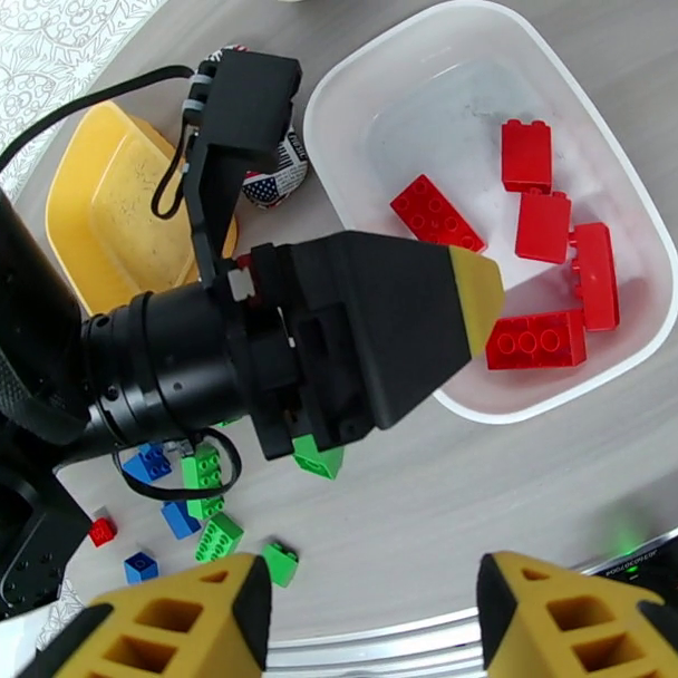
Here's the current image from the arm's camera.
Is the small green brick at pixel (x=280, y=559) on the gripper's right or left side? left
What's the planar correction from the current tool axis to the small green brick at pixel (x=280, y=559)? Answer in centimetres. 9.1 cm left, 25.8 cm down
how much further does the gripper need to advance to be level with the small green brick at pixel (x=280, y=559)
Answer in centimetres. roughly 19.2 cm
